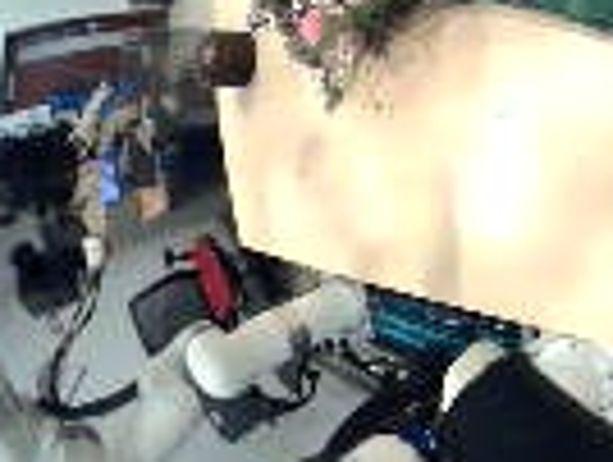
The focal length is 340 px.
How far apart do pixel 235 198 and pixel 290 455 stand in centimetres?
151.0

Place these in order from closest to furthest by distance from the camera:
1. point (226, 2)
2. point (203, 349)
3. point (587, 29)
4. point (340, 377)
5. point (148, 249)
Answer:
point (587, 29), point (203, 349), point (226, 2), point (340, 377), point (148, 249)

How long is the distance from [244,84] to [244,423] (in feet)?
4.907

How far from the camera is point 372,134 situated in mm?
462

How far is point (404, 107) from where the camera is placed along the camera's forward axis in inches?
15.90

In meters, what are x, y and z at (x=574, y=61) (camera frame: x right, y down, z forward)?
(0.215, -0.158, 0.222)

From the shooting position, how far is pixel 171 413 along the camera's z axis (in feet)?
1.694

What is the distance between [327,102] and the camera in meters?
0.518

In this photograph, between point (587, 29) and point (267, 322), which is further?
point (267, 322)

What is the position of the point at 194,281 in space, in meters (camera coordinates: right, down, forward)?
(-0.806, 0.337, 2.548)

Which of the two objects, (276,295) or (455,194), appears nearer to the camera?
(455,194)

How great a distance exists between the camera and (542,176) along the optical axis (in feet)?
0.898

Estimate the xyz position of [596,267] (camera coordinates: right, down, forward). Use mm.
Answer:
(264, 32, 241)

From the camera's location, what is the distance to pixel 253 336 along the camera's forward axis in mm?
576

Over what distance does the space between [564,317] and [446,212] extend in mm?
185

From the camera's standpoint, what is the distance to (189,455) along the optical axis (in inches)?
71.11

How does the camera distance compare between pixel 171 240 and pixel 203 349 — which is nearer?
pixel 203 349

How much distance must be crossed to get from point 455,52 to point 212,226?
2802mm

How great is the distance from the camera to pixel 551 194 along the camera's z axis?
0.882 feet

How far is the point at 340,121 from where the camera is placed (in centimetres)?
51.3

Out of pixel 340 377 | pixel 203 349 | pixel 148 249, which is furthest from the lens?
pixel 148 249

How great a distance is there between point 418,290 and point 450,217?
127 mm

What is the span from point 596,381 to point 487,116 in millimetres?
332
